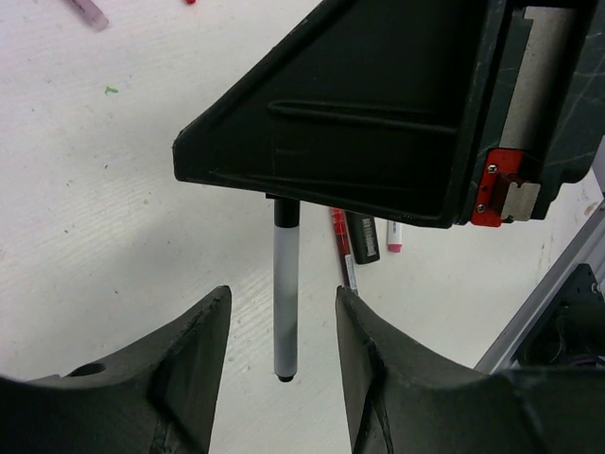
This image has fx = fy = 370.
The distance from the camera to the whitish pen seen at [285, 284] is 0.136 m.
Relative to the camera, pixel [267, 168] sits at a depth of 0.108 m.
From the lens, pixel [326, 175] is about 0.105 m away.
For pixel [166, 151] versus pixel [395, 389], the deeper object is pixel [166, 151].
